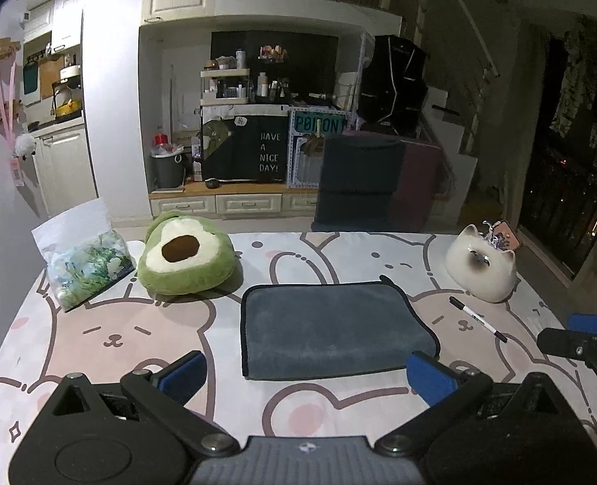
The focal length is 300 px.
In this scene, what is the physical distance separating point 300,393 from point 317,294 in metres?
0.194

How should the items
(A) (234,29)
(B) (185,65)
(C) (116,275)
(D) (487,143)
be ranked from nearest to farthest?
(C) (116,275)
(A) (234,29)
(B) (185,65)
(D) (487,143)

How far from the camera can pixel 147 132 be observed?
1.846m

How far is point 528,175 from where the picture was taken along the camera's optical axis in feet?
7.693

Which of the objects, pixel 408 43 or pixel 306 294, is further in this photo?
pixel 408 43

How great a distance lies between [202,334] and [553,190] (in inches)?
121.34

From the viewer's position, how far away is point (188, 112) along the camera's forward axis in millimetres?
2159

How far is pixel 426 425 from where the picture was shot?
59mm

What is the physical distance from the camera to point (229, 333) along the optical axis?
441 mm

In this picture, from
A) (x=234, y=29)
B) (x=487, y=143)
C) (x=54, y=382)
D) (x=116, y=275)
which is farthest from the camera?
(x=487, y=143)

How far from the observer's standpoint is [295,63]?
2011mm

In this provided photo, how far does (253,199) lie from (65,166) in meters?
1.500

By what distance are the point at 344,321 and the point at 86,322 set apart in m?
0.444

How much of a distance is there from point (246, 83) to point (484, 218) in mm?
2394

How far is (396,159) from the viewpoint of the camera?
1.277 metres

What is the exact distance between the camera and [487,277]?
0.524m

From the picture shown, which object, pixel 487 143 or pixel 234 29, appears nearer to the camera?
pixel 234 29

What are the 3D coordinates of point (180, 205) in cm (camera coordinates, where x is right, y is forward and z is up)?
(-85.6, 209.5, 28.6)

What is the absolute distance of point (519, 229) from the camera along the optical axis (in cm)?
248.5

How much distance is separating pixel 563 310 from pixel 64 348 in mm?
2699

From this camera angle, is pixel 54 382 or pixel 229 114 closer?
pixel 54 382

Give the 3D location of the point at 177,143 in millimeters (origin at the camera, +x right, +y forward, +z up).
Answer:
(-945, 2183, 801)

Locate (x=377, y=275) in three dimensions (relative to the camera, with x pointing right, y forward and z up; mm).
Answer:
(158, 591, -63)
